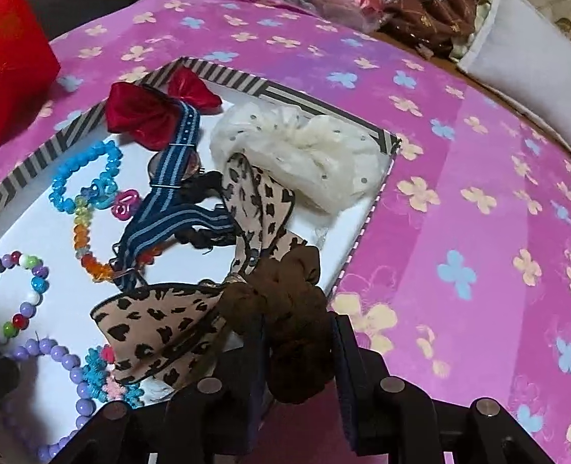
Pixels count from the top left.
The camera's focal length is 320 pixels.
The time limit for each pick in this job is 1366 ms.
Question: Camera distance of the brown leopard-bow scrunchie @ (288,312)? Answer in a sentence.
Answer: The distance between the lens and the brown leopard-bow scrunchie @ (288,312) is 11.4 cm.

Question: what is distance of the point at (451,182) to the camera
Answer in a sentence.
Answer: The camera depth at the point at (451,182) is 27.3 cm.

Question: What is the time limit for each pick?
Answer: The time limit for each pick is 1366 ms.

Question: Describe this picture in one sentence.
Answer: A black gripper is at a brown scrunchie by the edge of a white container of hair ties and colourful beads, on a pink-purple cloth with a flower pattern.

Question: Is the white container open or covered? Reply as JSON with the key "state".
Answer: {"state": "open"}

